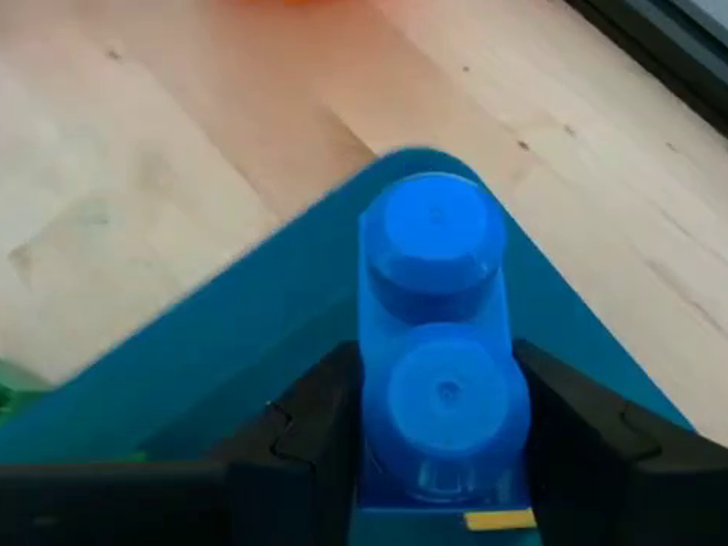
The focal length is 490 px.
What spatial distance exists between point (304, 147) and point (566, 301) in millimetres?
127

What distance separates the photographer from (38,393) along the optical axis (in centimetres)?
17.4

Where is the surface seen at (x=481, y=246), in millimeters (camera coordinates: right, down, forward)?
(21, -5, 85)

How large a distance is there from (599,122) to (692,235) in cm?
5.8

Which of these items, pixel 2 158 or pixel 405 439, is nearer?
pixel 405 439

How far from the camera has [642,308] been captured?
180 millimetres

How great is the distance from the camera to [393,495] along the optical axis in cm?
8.5

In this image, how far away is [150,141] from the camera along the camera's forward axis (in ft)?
0.69

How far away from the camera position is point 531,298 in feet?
0.41

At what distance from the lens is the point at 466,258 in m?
0.08

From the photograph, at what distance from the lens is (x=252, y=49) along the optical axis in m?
0.22

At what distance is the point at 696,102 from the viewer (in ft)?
0.64

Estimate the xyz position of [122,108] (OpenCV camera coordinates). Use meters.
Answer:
(-0.104, -0.071, 0.215)

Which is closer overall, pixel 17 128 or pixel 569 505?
pixel 569 505

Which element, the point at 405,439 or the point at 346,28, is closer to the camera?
the point at 405,439

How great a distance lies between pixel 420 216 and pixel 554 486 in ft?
0.16

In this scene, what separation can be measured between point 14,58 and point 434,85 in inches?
7.43
